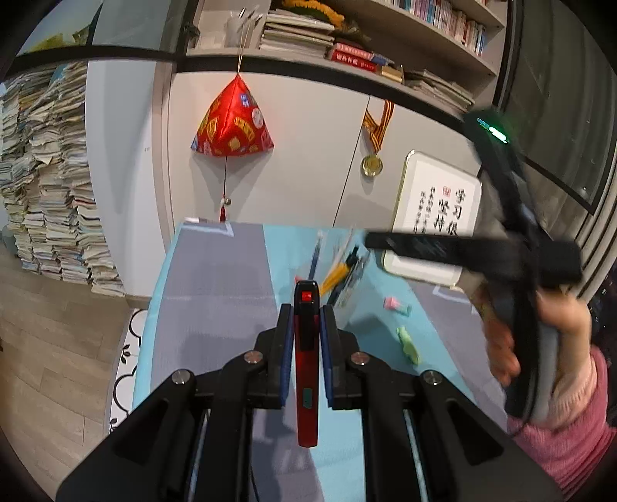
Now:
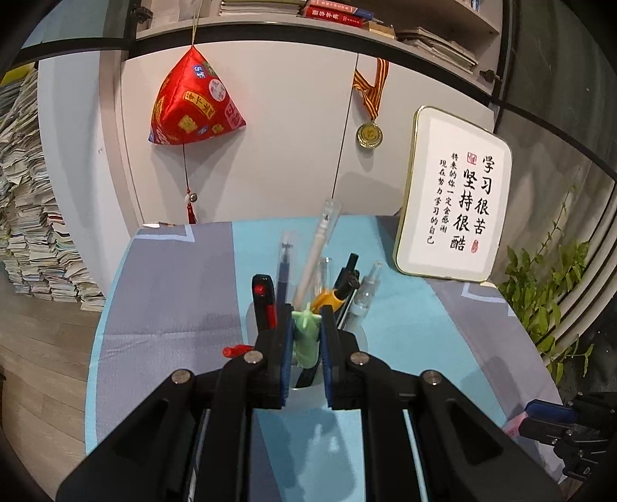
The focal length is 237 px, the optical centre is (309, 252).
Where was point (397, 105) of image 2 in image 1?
[397, 141]
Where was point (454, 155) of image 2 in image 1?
[432, 189]
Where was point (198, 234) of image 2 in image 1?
[236, 231]
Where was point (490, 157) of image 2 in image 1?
[462, 191]
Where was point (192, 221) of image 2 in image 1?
[222, 220]
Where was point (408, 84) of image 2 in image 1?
[408, 124]
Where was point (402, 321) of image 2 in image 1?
[384, 303]
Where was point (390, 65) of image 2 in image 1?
[395, 106]
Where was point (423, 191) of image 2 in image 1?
[407, 214]
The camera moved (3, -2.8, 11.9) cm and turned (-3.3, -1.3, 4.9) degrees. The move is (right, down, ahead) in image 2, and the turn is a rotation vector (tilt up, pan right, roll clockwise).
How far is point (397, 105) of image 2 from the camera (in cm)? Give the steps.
In image 1: (397, 141)
Lens distortion: too large to triangulate
Depth ≈ 46.4 cm
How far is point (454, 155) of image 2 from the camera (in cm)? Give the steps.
In image 1: (432, 189)
Lens distortion: too large to triangulate
Depth ≈ 26.4 cm
